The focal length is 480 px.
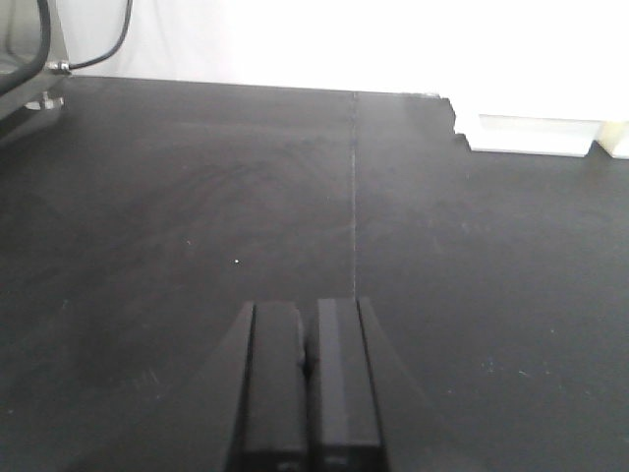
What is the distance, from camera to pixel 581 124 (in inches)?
20.77

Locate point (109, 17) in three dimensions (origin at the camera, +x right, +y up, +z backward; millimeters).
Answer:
(-290, 292, -727)

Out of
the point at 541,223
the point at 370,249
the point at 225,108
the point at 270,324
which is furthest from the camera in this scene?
the point at 225,108

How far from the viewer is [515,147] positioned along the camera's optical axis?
562 mm

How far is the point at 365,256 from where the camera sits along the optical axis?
39.3cm

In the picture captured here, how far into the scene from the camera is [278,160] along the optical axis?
536 millimetres

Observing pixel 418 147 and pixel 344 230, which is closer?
pixel 344 230

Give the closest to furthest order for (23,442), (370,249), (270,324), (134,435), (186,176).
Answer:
(134,435) → (270,324) → (23,442) → (370,249) → (186,176)

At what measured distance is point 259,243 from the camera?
1.323 ft

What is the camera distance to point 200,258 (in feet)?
1.265

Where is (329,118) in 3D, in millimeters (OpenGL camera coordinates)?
(33, 126, -643)

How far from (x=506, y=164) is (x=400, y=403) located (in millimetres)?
517

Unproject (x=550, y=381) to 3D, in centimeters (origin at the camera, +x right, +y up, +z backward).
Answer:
(14.8, -10.0, -29.5)

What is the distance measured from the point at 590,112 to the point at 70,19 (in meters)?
0.707

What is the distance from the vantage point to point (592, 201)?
48.2cm

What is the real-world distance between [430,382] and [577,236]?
0.742ft

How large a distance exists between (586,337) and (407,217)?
0.553ft

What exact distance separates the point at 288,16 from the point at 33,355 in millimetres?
573

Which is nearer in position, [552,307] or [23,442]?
[23,442]

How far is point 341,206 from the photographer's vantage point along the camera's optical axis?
1.498ft

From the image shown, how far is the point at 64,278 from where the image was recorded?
360 mm

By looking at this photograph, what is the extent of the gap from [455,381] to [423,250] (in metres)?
0.130

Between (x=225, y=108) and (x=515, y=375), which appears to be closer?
(x=515, y=375)
